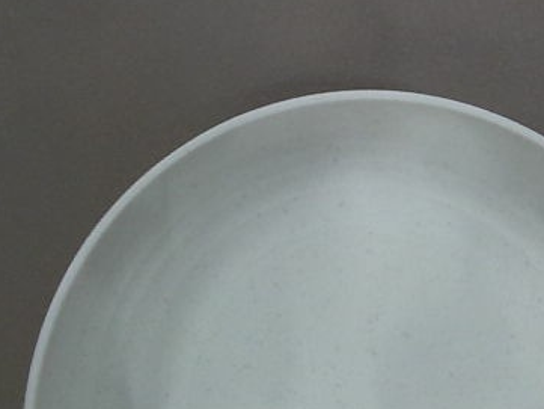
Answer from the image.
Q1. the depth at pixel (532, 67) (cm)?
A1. Approx. 22.8 cm

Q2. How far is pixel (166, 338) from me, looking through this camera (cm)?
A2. Approx. 22.6 cm

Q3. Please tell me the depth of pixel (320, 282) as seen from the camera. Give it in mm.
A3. Approx. 226 mm

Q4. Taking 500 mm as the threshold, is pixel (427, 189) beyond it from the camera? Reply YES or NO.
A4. NO

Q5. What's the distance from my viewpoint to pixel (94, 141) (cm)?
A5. Approx. 23.5 cm

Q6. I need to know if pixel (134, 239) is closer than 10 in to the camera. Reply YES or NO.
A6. YES

